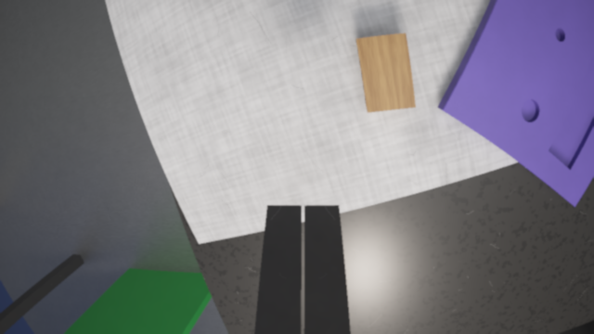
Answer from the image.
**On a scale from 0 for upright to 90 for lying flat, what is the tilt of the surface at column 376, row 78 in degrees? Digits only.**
90

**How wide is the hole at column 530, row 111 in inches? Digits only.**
0.6

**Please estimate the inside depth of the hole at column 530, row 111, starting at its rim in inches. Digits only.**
0.2

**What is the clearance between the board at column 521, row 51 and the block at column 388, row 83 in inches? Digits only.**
0.7

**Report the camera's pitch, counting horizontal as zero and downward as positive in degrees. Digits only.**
68

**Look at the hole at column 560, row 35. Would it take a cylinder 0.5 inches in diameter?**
no

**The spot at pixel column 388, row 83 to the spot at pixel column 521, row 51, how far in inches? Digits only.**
3.5

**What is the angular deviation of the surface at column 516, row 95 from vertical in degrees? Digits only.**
90

